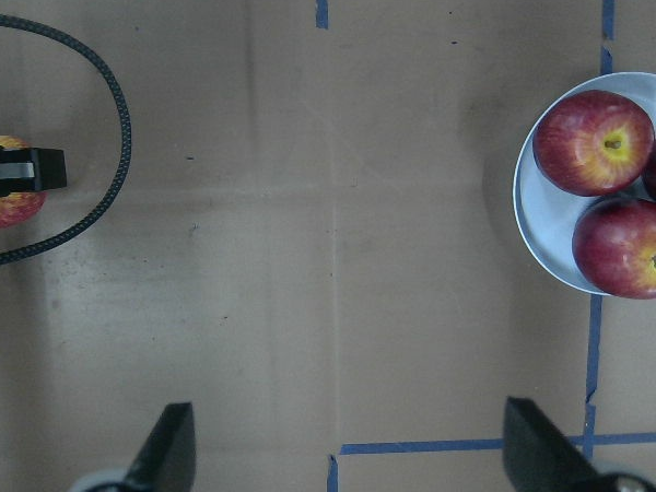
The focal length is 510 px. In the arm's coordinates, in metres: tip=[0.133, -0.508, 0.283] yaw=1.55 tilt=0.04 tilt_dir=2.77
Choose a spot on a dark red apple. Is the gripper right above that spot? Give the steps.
Dark red apple: pixel (616, 232)
Spot straight below the gripper: (321, 274)
Offset right in the image ≈ 0.221 m
Offset up in the image ≈ 0.038 m
Image right, in the arm's axes = (cos(yaw), sin(yaw)) = (cos(1.55), sin(1.55)) = (0.021, 1.000)
Image up, in the arm's axes = (-sin(yaw), cos(yaw)) = (-1.000, 0.021)
Move = offset right × image right + offset up × image up = 0.221 × (0.021, 1.000) + 0.038 × (-1.000, 0.021) = (-0.033, 0.222) m
New position = tip + move = (0.133, -0.508) + (-0.033, 0.222) = (0.100, -0.286) m
Length of the move = √((-0.033)² + 0.222²) = 0.224 m
Lined up (within 0.02 m)? 0.224 ≥ 0.02, so no
